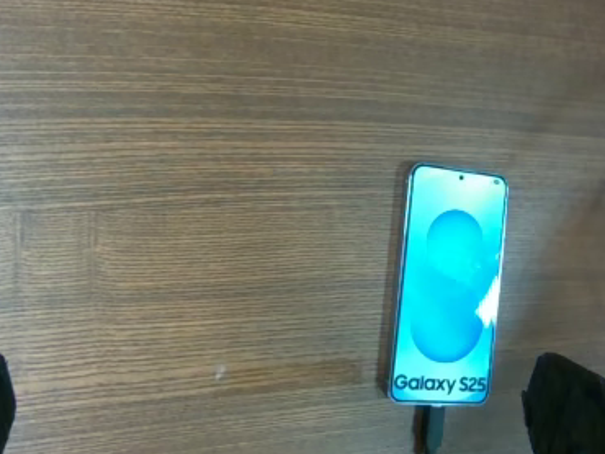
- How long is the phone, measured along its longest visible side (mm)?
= 145
